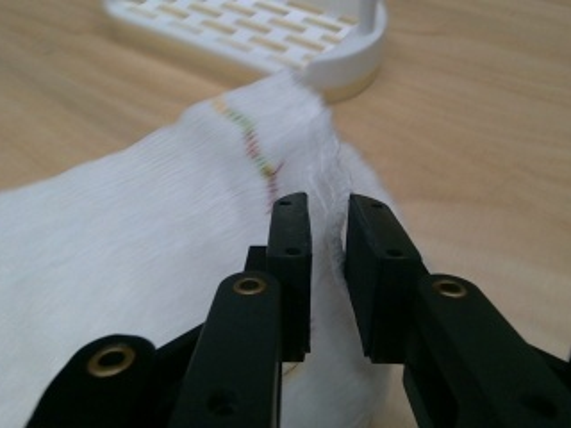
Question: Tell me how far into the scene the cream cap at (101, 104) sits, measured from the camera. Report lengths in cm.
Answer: I can't see the cream cap here.

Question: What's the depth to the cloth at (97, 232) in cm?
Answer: 13.0 centimetres.

